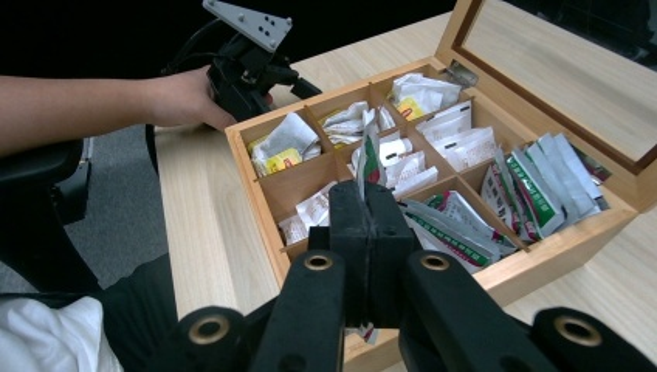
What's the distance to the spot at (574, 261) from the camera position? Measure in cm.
About 24.2 cm.
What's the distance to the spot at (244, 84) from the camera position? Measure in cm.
About 35.1 cm.
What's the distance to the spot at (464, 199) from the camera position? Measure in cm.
About 23.7 cm.
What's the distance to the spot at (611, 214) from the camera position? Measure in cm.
About 21.7 cm.
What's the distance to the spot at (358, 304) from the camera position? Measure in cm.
About 8.2 cm.
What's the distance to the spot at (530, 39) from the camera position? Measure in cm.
About 27.9 cm.
